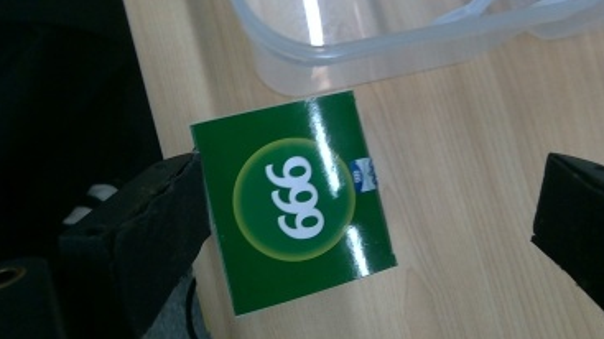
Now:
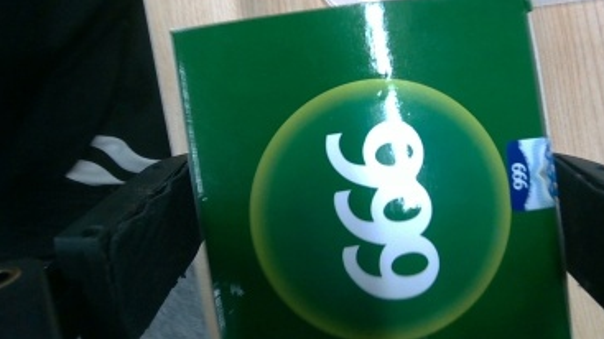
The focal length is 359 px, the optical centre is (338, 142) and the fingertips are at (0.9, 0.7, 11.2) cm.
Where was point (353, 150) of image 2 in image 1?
[278, 171]
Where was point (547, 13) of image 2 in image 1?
[402, 79]
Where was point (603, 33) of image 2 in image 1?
[437, 89]
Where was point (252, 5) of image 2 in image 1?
[217, 89]
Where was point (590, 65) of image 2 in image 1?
[432, 108]
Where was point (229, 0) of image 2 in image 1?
[203, 87]
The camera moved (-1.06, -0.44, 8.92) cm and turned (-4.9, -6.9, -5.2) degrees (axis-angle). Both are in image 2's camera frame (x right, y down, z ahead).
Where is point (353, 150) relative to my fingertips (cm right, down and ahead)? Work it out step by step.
Same point in image 1: (278, 171)
Lens distortion: small
Corrected for the turn = (278, 171) rotated by (4.9, 6.9, 5.2) degrees = (321, 137)
Parallax in x = 321 − 353 = -32 px
Pixels from centre = 321 − 338 = -17 px
Depth = (focal length × move right − pixels from centre × move ahead) / parallax = (359 × (-1.06) − (-17) × 8.92) / (-32) = (-380.54 − (-151.64)) / (-32) = -228.9 / (-32) = 7.2 cm
Right of the camera = (x − centre x) × depth / focal length = (353 − 338) × 7.2 / 359 = 0.3 cm
Down from the camera = (y − centre y) × depth / focal length = (150 − 142) × 7.2 / 359 = 0.2 cm
From the fingertips = (right, down, depth) − fingertips = (0.3, 0.2, 7.2) − (0.9, 0.7, 11.2) = (-0.6, -0.5, -4.0) cm
Between the fingers? maybe
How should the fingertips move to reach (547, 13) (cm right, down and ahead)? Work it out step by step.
Same point in image 1: (402, 79)
Lens distortion: small
Corrected for the turn = (402, 79) rotated by (4.9, 6.9, 5.2) degrees = (457, 53)
Parallax in x = 457 − 547 = -90 px
Pixels from centre = 457 − 338 = 119 px
Depth = (focal length × move right − pixels from centre × move ahead) / parallax = (359 × (-1.06) − 119 × 8.92) / (-90) = (-380.54 − 1061.48) / (-90) = -1442.02 / (-90) = 16.0 cm
Right of the camera = (x − centre x) × depth / focal length = (547 − 338) × 16.0 / 359 = 9.3 cm
Down from the camera = (y − centre y) × depth / focal length = (13 − 142) × 16.0 / 359 = -5.7 cm
From the fingertips = (right, down, depth) − fingertips = (9.3, -5.7, 16.0) − (0.9, 0.7, 11.2) = (8.4, -6.4, 4.8) cm
Between the fingers? no
